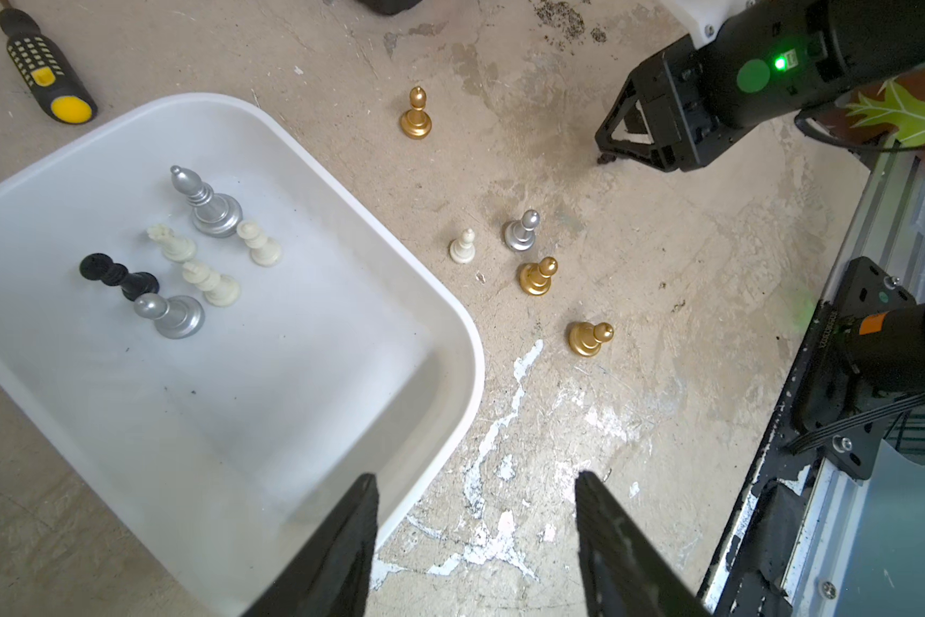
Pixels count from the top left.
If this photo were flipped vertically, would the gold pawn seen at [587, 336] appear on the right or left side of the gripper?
right
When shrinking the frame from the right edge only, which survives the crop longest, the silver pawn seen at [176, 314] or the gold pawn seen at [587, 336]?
the silver pawn
